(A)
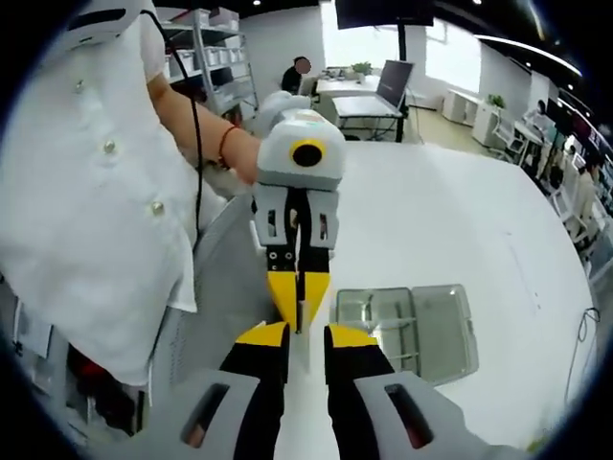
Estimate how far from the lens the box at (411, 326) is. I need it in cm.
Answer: about 25.2 cm
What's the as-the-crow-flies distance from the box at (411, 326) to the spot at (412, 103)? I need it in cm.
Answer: about 505.4 cm
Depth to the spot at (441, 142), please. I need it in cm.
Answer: about 234.6 cm
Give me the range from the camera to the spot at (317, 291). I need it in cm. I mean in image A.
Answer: about 15.8 cm
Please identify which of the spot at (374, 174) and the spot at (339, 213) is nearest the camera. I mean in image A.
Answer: the spot at (339, 213)
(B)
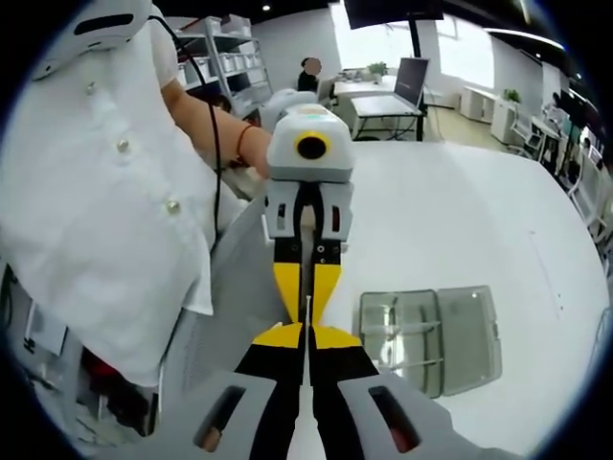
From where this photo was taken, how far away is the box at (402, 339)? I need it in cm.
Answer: about 25.0 cm
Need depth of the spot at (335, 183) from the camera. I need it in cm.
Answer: about 18.7 cm
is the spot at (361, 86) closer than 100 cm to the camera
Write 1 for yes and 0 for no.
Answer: 0
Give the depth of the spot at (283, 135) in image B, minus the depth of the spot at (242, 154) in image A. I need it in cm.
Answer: -9.5 cm
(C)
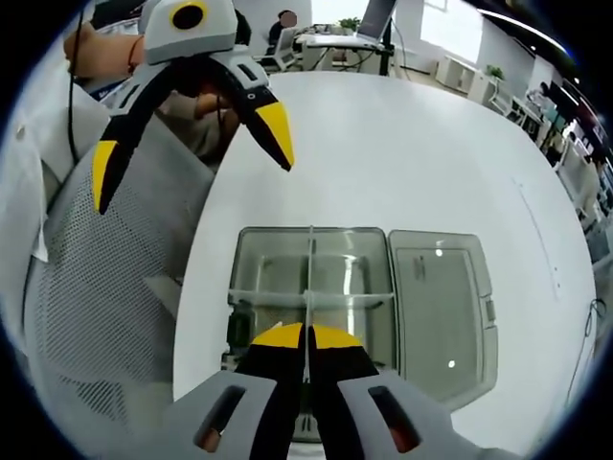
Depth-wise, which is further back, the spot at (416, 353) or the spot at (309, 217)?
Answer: the spot at (309, 217)
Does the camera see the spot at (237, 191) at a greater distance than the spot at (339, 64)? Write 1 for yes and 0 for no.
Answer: 0
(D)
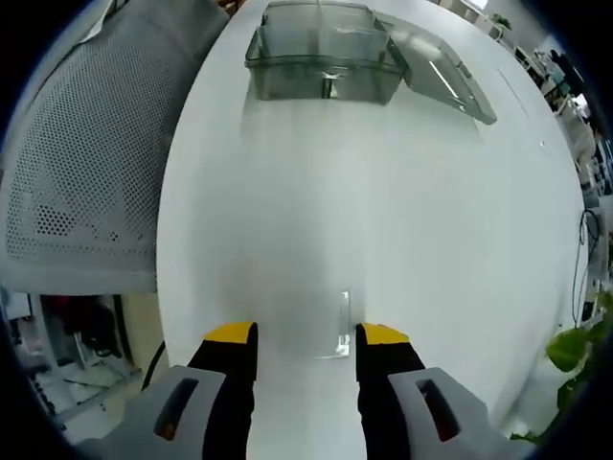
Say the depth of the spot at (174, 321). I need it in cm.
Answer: about 11.9 cm
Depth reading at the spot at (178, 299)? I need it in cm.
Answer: about 12.1 cm
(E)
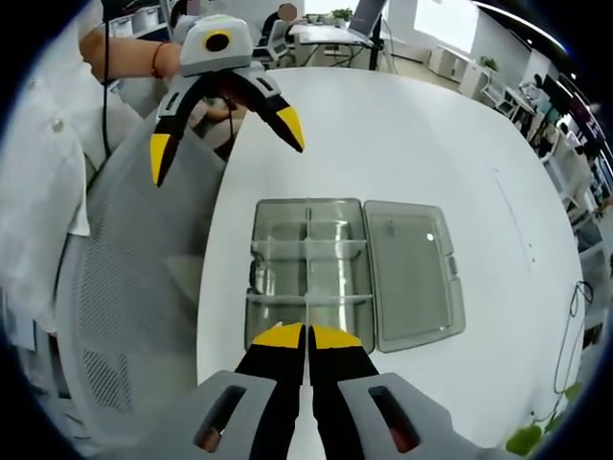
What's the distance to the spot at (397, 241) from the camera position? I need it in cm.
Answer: about 21.4 cm
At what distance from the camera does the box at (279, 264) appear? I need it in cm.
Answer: about 23.3 cm
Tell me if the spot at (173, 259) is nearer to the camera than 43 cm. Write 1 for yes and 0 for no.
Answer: 1
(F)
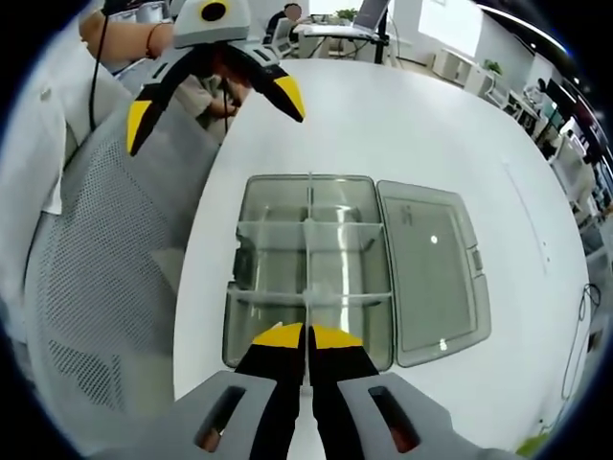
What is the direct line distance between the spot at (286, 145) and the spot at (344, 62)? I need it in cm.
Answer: about 50.0 cm
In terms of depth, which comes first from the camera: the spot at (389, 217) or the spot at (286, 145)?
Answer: the spot at (389, 217)
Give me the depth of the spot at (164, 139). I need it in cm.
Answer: about 19.2 cm
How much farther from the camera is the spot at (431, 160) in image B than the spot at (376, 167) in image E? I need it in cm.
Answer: 24.9 cm
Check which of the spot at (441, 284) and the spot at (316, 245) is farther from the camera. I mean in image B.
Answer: the spot at (441, 284)
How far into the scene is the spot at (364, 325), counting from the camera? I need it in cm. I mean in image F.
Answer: about 15.8 cm
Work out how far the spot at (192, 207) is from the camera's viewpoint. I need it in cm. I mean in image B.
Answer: about 19.0 cm
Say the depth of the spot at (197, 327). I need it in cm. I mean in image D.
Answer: about 11.9 cm
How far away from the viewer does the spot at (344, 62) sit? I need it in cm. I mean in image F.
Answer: about 47.2 cm
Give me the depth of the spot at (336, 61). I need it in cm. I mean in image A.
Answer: about 297.1 cm
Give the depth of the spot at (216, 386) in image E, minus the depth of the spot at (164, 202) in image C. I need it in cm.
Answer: -15.0 cm
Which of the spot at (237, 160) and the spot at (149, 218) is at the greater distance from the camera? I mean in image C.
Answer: the spot at (237, 160)
